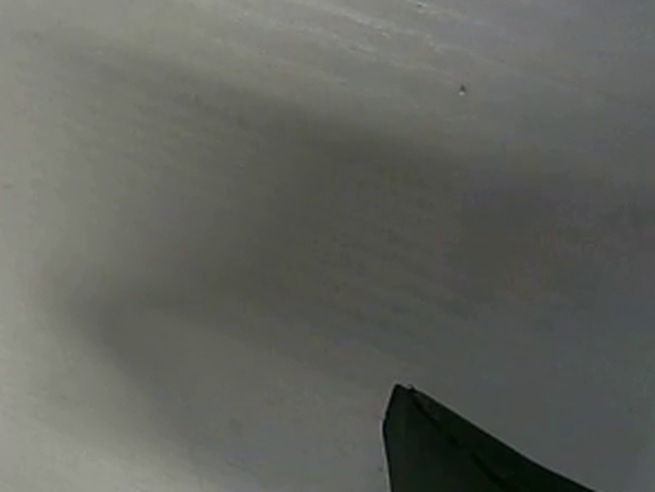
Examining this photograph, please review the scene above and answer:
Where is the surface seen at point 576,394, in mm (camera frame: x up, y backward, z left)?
(-26, -155, -42)

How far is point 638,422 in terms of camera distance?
154mm

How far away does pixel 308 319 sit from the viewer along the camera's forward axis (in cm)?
16.4

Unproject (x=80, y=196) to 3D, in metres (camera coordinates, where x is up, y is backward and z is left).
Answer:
(0.010, -0.166, 0.049)

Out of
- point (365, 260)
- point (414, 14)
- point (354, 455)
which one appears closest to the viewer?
point (414, 14)

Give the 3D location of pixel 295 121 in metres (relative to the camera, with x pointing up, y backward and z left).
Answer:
(0.020, -0.145, 0.006)

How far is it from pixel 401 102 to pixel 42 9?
64 millimetres

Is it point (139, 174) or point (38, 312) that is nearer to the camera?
point (139, 174)

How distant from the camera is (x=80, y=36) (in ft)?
0.487

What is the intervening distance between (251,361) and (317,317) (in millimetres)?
20

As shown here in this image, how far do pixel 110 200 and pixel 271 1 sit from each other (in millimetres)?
52

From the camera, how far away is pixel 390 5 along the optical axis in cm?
13.2

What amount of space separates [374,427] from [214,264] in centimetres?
4.6

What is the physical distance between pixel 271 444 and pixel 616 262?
8.0 centimetres

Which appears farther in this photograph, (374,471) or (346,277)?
(374,471)

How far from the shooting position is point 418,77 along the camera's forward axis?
13.6 cm

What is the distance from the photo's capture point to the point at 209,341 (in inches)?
6.86

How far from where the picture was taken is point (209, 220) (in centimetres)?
16.0

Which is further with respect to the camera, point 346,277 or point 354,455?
point 354,455

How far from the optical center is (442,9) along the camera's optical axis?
0.130 metres

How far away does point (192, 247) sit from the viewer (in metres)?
0.164

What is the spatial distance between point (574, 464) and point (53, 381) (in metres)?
0.113

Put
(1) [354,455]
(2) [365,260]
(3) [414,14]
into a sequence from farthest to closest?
(1) [354,455] > (2) [365,260] > (3) [414,14]
